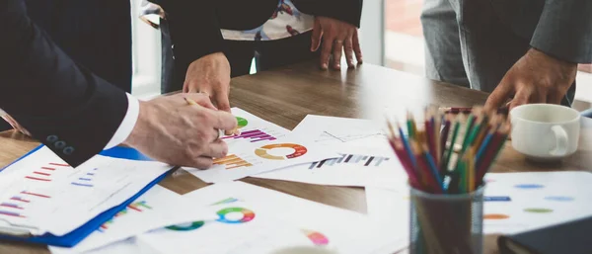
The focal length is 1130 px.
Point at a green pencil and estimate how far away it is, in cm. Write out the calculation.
Position in the image: (451, 145)
Edges: (444, 171), (457, 119)
Apparent span = sqrt((457 - 444)**2 + (171 - 119)**2) = 54 px
Actual span ~ 6.0 cm
Depth = focal length * actual span / apparent span = 1130 * 6.0 / 54 = 125.6 cm
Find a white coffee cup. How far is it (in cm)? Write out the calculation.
Position in the image: (545, 130)
Edges: (512, 127), (578, 133)
Apparent span = sqrt((578 - 512)**2 + (133 - 127)**2) = 66 px
Actual span ~ 9.5 cm
Depth = focal length * actual span / apparent span = 1130 * 9.5 / 66 = 162.7 cm
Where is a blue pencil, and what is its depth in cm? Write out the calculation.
Position in the image: (407, 146)
Edges: (397, 124), (415, 166)
Apparent span = sqrt((415 - 397)**2 + (166 - 124)**2) = 46 px
Actual span ~ 5.0 cm
Depth = focal length * actual span / apparent span = 1130 * 5.0 / 46 = 122.8 cm
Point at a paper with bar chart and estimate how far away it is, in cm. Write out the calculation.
Position in the image: (351, 158)
Edges: (255, 176), (397, 158)
Apparent span = sqrt((397 - 255)**2 + (176 - 158)**2) = 143 px
Actual span ~ 21.0 cm
Depth = focal length * actual span / apparent span = 1130 * 21.0 / 143 = 165.9 cm
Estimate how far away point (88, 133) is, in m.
1.552
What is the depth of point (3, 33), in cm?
148.5
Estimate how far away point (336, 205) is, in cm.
149.9
